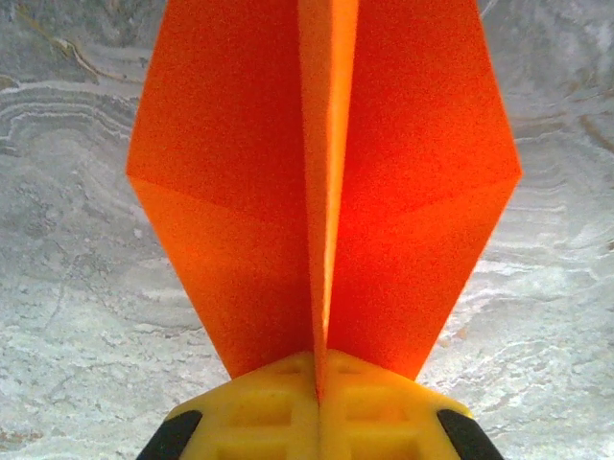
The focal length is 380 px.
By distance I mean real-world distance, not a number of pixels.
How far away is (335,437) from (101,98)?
108 mm

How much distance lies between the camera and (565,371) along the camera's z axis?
146 millimetres

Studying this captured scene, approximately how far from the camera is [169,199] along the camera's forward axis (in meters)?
0.08

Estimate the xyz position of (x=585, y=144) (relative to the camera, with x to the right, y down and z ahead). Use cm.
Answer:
(9.8, -3.1, 13.3)

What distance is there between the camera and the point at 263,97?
0.08 m

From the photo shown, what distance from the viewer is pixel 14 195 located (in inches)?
4.25

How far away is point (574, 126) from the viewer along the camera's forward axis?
13.1 cm

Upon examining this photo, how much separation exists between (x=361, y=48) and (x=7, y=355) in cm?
13.3

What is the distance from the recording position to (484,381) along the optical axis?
0.464ft

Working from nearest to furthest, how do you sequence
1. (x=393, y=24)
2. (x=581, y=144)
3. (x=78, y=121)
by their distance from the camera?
(x=393, y=24)
(x=78, y=121)
(x=581, y=144)

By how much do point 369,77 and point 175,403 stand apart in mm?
116

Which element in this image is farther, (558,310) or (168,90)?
(558,310)

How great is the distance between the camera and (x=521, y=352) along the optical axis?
142 mm

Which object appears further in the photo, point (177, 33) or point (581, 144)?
point (581, 144)

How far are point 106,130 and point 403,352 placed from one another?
0.10 m

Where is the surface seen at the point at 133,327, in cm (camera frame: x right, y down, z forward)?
(-5.6, 3.1, 11.9)

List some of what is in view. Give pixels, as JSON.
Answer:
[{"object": "paper plane", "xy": [326, 192]}]

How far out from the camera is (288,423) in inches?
2.41
